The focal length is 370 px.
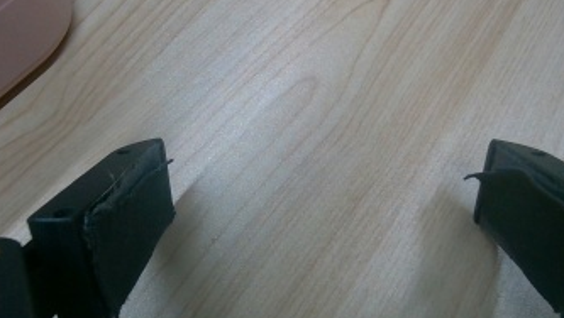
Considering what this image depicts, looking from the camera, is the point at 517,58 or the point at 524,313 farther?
the point at 517,58

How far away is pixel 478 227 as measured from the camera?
98 mm

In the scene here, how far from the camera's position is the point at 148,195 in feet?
0.265

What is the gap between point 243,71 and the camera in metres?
0.122

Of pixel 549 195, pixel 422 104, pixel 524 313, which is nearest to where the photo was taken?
pixel 549 195

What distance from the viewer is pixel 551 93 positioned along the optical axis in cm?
11.6

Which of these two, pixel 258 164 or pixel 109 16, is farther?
pixel 109 16

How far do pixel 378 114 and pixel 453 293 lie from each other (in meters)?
0.055

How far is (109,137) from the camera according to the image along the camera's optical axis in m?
0.112

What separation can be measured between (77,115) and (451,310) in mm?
121

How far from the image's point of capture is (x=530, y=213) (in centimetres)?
7.2

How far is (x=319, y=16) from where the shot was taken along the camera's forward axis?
0.131 metres

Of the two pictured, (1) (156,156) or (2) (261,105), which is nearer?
(1) (156,156)

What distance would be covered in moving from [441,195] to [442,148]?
1.5cm

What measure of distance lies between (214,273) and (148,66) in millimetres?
71

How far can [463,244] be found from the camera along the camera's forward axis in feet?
0.316

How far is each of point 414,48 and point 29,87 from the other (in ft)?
0.416

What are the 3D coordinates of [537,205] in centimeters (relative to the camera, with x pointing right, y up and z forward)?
(5.0, -0.9, 7.0)

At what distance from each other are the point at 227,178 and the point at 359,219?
0.127 ft

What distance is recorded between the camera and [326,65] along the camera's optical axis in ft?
0.400

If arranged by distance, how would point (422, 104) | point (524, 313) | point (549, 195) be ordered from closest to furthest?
point (549, 195) → point (524, 313) → point (422, 104)

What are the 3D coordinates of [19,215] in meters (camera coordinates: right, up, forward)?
(-0.072, -0.016, 0.103)

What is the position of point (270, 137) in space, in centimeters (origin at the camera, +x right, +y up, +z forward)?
(-0.3, 0.6, 11.1)
